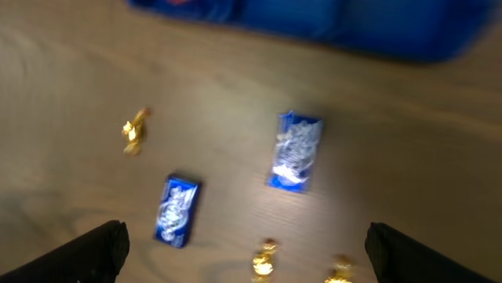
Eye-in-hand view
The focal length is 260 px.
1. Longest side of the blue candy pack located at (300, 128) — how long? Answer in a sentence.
The overall length of the blue candy pack located at (300, 128) works out to 74 millimeters.
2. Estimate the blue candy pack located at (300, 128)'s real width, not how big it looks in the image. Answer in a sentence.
The real-world width of the blue candy pack located at (300, 128) is close to 39 millimeters.
